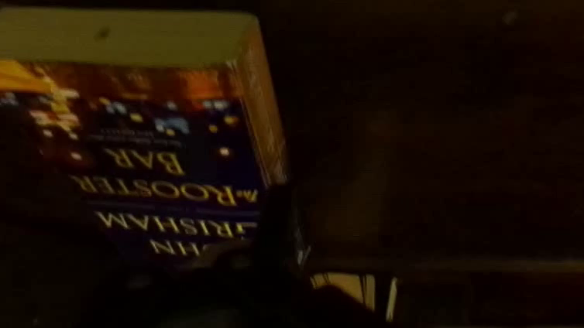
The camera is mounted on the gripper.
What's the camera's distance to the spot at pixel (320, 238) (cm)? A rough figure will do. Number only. 39
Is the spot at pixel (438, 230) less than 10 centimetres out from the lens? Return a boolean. False
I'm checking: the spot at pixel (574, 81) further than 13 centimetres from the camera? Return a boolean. True
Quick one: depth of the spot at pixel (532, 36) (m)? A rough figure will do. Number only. 0.23
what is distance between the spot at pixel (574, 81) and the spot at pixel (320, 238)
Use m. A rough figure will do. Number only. 0.20
